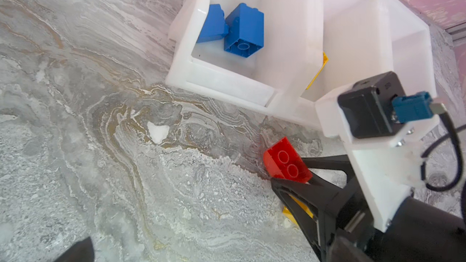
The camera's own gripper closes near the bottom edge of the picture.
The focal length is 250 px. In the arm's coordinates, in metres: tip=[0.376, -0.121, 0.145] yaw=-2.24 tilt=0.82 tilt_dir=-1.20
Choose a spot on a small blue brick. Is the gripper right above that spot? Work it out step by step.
Small blue brick: pixel (245, 20)
Going straight down, the gripper lands at: (134, 208)
Error right in the image ~ 0.094 m
Error up in the image ~ 0.171 m
Image right, in the arm's axes = (cos(yaw), sin(yaw)) = (cos(-2.24), sin(-2.24)) = (-0.620, -0.784)
Image up, in the arm's axes = (-sin(yaw), cos(yaw)) = (0.784, -0.620)
Move = error right * image right + error up * image up = 0.094 * (-0.620, -0.784) + 0.171 * (0.784, -0.620) = (0.076, -0.180) m
Goal = tip + move = (0.376, -0.121) + (0.076, -0.180) = (0.452, -0.301) m
Length of the move = sqrt(0.076**2 + (-0.180)**2) = 0.195 m
Lined up (within 0.02 m)? 0.195 >= 0.02, so no
